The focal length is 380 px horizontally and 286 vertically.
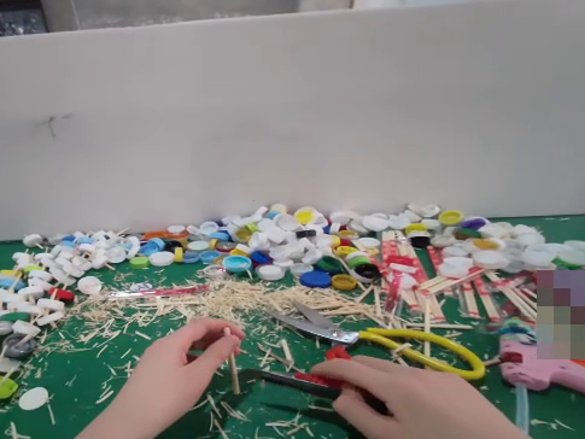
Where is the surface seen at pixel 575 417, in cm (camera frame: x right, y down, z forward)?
(21.8, 21.3, 35.4)

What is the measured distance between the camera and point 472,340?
1.447 feet

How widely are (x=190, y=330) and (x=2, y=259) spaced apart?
485 mm

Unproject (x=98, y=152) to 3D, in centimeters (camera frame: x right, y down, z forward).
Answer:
(-30.2, -13.9, 54.8)

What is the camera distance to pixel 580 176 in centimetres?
76.1

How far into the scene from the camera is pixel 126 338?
380 millimetres

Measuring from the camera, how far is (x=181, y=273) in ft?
1.721

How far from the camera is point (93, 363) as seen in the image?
1.102 ft

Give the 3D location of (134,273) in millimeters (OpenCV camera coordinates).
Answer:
(-235, 106, 521)

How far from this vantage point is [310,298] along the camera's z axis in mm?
482

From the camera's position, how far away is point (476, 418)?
243mm

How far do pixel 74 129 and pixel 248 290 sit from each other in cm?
40.4

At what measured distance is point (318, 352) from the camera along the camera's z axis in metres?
0.392

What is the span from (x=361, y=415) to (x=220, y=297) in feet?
0.845

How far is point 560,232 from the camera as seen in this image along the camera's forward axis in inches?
29.64

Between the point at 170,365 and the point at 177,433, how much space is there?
0.087 m

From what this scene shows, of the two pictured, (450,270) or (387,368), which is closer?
(387,368)

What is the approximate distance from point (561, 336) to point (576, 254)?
0.260 meters

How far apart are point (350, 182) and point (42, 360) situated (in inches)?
22.41
